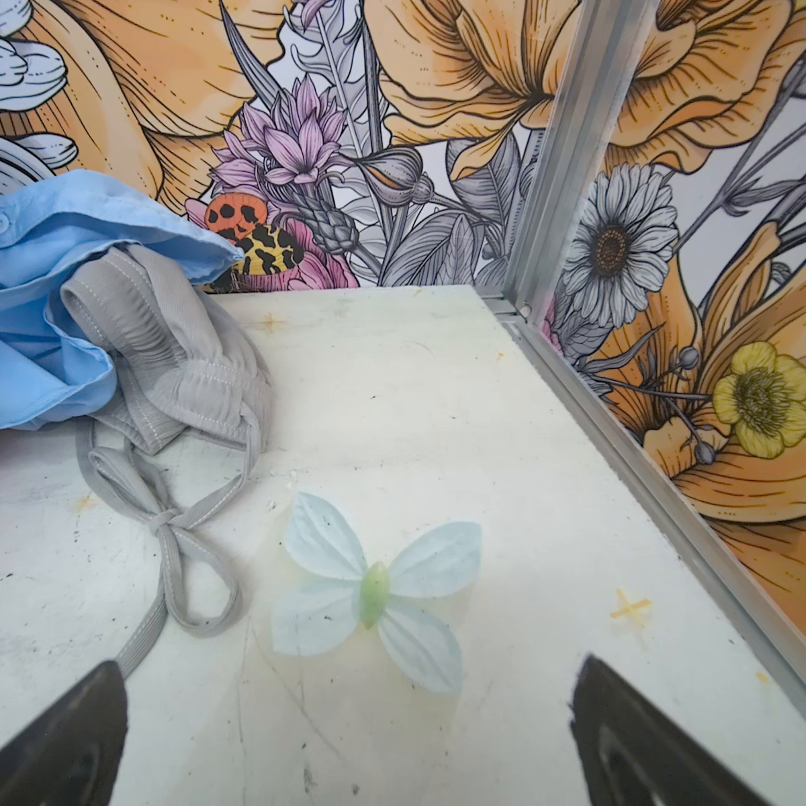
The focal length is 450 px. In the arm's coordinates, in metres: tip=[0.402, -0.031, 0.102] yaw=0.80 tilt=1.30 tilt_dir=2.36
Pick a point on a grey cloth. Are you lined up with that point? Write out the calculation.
Grey cloth: at (189, 365)
Where the gripper would land if it went straight down: (333, 795)
Gap right in the picture ≈ -0.084 m
Gap up in the picture ≈ 0.168 m
Picture right, in the arm's axes = (cos(yaw), sin(yaw)) = (cos(0.80), sin(0.80)) = (0.697, 0.717)
Picture up, in the arm's axes = (-sin(yaw), cos(yaw)) = (-0.717, 0.697)
Move = gap right × picture right + gap up × picture up = -0.084 × (0.697, 0.717) + 0.168 × (-0.717, 0.697) = (-0.179, 0.057) m
Goal = tip + move = (0.402, -0.031) + (-0.179, 0.057) = (0.223, 0.026) m
Distance to move = √((-0.179)² + 0.057²) = 0.188 m
Lined up (within 0.02 m)? 0.188 ≥ 0.02, so no
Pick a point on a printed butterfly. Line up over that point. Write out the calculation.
Printed butterfly: at (364, 594)
Where the gripper would land if it went straight down: (333, 795)
Gap right in the picture ≈ 0.013 m
Gap up in the picture ≈ 0.073 m
Picture right, in the arm's axes = (cos(yaw), sin(yaw)) = (cos(0.80), sin(0.80)) = (0.697, 0.717)
Picture up, in the arm's axes = (-sin(yaw), cos(yaw)) = (-0.717, 0.697)
Move = gap right × picture right + gap up × picture up = 0.013 × (0.697, 0.717) + 0.073 × (-0.717, 0.697) = (-0.043, 0.060) m
Goal = tip + move = (0.402, -0.031) + (-0.043, 0.060) = (0.359, 0.029) m
Distance to move = √((-0.043)² + 0.060²) = 0.074 m
Lined up before the move (within 0.02 m)? 0.074 ≥ 0.02, so no
